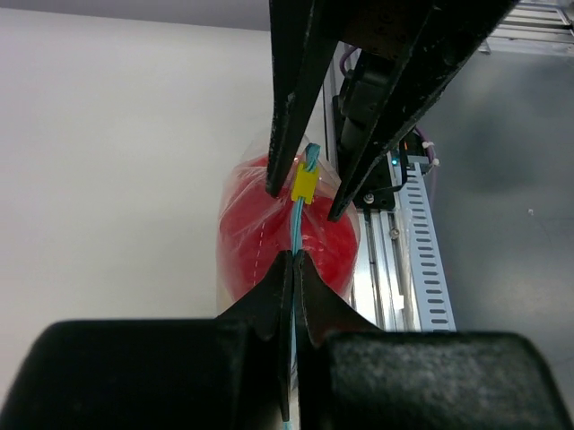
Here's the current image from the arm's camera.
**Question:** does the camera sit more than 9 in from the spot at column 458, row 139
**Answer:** yes

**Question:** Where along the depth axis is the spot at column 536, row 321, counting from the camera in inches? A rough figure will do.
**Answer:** 15

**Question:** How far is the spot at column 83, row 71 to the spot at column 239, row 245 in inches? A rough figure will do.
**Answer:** 20

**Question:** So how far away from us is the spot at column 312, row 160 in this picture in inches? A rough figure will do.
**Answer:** 6

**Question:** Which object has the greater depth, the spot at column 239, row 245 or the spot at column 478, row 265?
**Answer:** spot at column 478, row 265

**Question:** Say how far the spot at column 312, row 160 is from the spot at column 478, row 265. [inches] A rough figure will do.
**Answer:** 14

